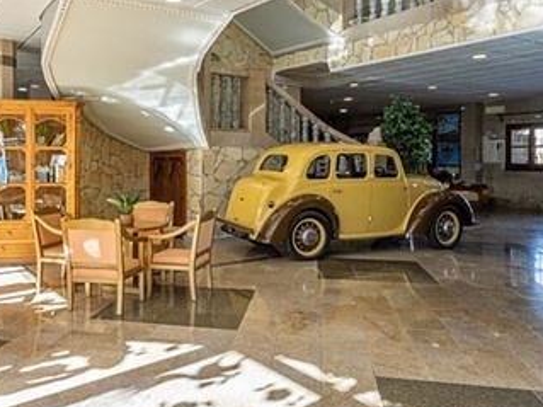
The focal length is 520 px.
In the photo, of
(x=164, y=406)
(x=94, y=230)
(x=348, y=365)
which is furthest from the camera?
(x=94, y=230)

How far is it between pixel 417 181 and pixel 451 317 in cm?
349

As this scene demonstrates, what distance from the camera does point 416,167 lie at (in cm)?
872

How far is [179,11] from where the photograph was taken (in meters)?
5.68

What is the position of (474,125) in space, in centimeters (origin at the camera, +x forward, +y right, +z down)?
(1495, 531, -214)

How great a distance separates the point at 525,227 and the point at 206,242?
7868 mm

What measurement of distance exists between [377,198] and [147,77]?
11.5 ft

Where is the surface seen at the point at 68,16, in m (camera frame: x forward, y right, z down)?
(5.19, -2.16, -2.00)

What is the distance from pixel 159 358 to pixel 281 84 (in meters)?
7.68

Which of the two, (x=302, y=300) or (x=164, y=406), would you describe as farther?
(x=302, y=300)

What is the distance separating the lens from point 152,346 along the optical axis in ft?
11.8

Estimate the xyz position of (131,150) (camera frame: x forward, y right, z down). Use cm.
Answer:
(948, -263, -99)

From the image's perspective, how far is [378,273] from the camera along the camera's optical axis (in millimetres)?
6299

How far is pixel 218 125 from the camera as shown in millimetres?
8634

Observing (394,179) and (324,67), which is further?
(324,67)

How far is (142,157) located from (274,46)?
3.19 m

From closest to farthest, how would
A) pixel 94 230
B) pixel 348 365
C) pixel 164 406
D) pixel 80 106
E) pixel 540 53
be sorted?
pixel 164 406 < pixel 348 365 < pixel 94 230 < pixel 80 106 < pixel 540 53

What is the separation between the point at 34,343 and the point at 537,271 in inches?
222

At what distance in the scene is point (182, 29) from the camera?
236 inches

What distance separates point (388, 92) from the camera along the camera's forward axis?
12.1 m

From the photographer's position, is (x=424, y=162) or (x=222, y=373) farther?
(x=424, y=162)

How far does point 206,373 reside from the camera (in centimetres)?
319

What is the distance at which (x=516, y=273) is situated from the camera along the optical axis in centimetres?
651
